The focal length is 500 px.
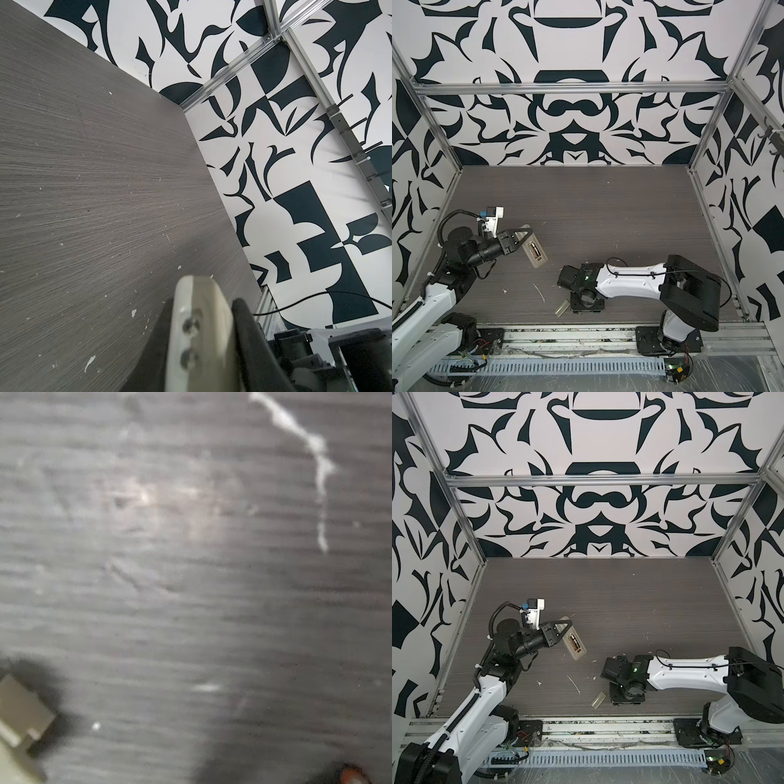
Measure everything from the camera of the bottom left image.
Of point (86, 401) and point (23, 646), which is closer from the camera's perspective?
point (86, 401)

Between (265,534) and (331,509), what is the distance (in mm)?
10

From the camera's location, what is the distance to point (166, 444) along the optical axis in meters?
0.069

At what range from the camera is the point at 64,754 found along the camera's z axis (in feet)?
0.352

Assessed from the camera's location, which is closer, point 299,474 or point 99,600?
point 299,474

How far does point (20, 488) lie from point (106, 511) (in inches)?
0.52

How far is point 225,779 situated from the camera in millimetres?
98

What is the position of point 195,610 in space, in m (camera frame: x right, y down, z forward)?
(0.001, 0.003, 0.081)

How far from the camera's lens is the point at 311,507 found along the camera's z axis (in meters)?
0.066

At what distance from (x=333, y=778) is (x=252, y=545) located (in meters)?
0.044

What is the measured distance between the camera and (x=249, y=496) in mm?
68

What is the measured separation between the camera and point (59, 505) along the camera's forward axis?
0.258ft

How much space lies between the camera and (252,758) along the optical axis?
0.093 m

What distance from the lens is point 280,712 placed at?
0.086 metres

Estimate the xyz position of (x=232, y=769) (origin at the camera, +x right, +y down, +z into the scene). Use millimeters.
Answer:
(8, 32, 96)

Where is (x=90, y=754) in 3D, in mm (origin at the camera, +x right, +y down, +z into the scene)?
(-19, 30, 105)

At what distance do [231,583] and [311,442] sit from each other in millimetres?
24

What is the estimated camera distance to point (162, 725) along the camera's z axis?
96 millimetres

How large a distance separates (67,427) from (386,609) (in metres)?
0.051

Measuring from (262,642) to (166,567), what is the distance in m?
0.019

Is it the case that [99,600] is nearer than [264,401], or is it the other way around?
[264,401]
